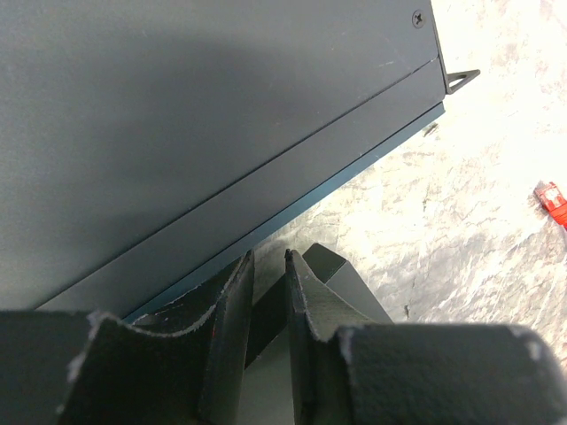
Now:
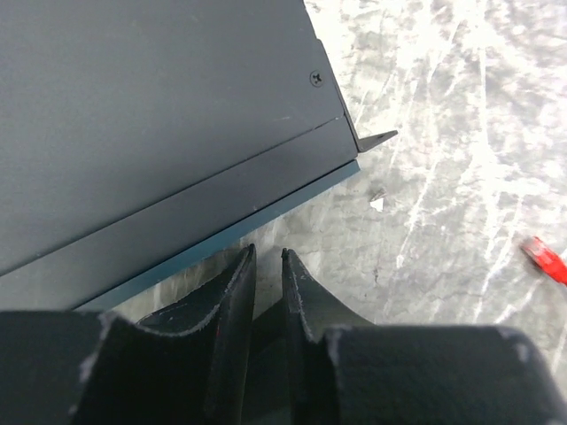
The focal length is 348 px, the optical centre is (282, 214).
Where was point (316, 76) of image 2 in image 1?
[418, 16]
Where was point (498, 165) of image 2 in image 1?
[540, 94]
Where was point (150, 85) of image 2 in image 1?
[275, 34]
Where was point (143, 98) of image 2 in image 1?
[269, 48]
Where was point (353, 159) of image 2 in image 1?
[441, 101]
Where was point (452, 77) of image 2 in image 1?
[510, 0]
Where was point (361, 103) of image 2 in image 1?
hidden
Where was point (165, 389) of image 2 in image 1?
on the gripper
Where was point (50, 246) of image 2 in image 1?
[197, 200]
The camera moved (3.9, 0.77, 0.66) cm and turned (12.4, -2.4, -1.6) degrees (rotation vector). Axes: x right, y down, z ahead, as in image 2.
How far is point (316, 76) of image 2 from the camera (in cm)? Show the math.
Match in image 1: (418, 16)
Lens distortion: small
Corrected for the turn = (418, 16) rotated by (-12.4, 2.4, 1.6) degrees = (426, 107)
Disparity in x = 426 - 316 = 110 px
Pixels from centre = 426 - 282 = 144 px
Depth = (focal length * move right - pixels from centre * move ahead) / disparity = (348 * 3.9 - 144 * 0.66) / 110 = (1357.2 - 95.04) / 110 = 1262.16 / 110 = 11.5 cm
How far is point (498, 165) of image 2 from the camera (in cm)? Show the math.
Match in image 1: (540, 94)
Lens distortion: small
Corrected for the turn = (540, 94) rotated by (-12.4, 2.4, 1.6) degrees = (552, 178)
Disparity in x = 552 - 498 = 54 px
Pixels from centre = 552 - 282 = 270 px
Depth = (focal length * move right - pixels from centre * move ahead) / disparity = (348 * 3.9 - 270 * 0.66) / 54 = (1357.2 - 178.2) / 54 = 1179 / 54 = 21.8 cm
